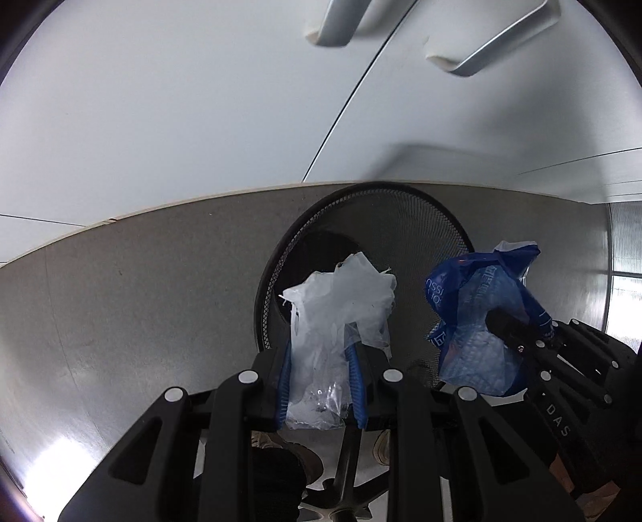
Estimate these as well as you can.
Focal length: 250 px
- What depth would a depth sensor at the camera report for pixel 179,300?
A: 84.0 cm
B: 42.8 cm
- B: 42.8 cm
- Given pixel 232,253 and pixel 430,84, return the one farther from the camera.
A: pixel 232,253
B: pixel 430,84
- A: pixel 232,253
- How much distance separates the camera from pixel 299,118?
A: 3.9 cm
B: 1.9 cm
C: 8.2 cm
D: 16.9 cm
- D: 16.9 cm
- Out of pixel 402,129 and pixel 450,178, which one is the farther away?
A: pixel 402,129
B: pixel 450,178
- B: pixel 450,178
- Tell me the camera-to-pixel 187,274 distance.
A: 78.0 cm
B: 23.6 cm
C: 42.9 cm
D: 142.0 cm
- C: 42.9 cm
